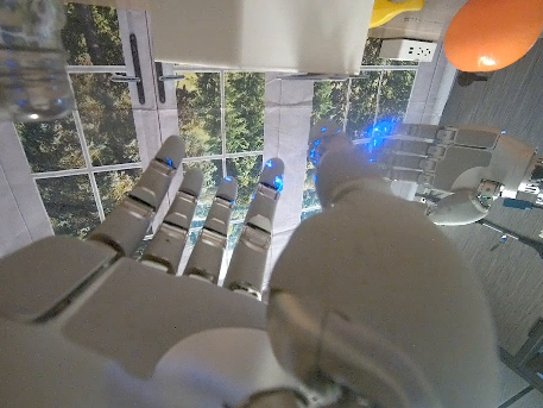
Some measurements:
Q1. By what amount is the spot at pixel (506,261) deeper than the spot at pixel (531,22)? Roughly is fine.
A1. 60 inches

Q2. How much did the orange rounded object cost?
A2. Can't tell from the photo

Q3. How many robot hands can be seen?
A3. Two

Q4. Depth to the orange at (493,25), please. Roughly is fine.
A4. 11 inches

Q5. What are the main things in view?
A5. Two robot hands, a window-like scene with trees, a white object, an orange rounded object and a clear container

